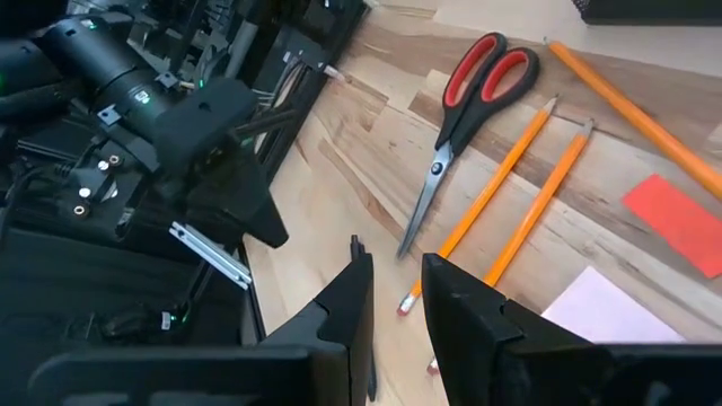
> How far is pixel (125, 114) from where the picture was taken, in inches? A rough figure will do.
9 in
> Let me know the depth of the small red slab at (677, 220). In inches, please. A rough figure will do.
7 in
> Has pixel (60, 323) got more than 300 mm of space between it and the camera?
Yes
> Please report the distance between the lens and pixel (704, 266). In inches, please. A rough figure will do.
6 in
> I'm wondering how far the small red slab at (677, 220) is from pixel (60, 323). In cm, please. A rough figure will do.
82 cm
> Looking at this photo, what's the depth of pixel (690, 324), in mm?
156 mm
